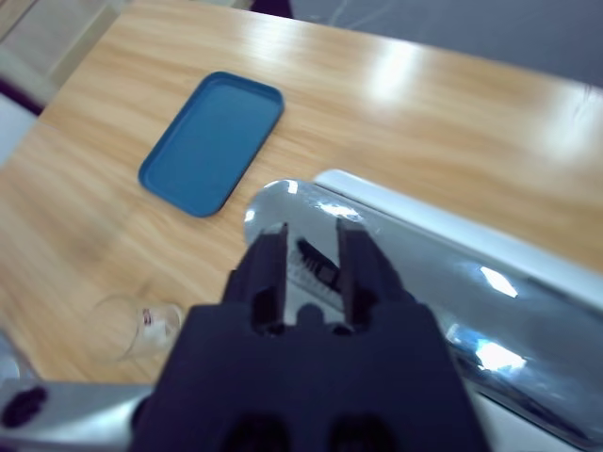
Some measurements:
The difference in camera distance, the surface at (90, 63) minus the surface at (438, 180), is 24.1 cm.
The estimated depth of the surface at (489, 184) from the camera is 34.0 cm.
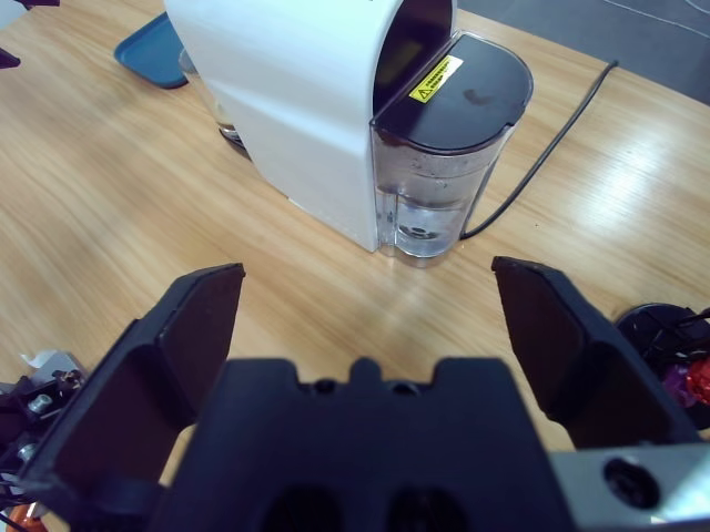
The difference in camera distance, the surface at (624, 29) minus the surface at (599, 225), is 122.8 cm.
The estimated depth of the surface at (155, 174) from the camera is 41.8 cm.
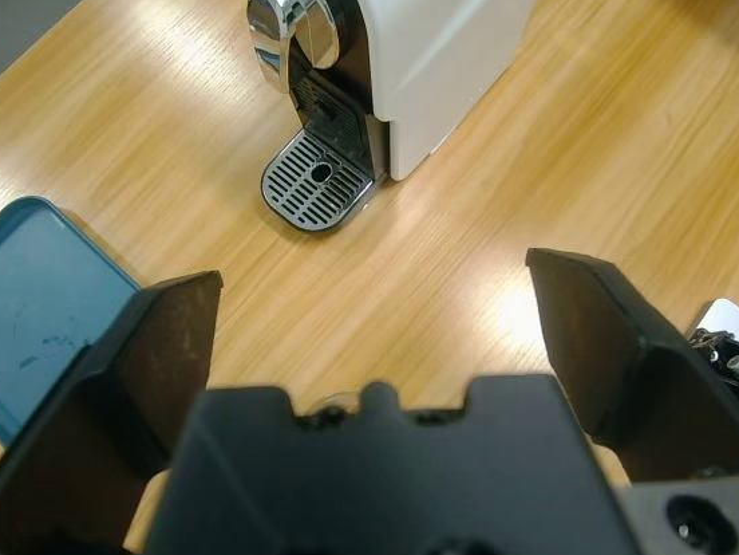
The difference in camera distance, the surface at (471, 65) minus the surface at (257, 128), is -7.7 cm.
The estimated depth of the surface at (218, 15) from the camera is 43.5 cm.
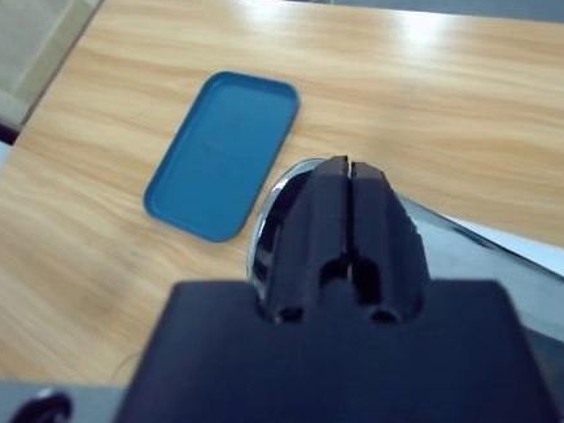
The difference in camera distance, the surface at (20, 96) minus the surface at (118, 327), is 32.4 cm.
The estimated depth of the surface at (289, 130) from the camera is 51.3 cm.
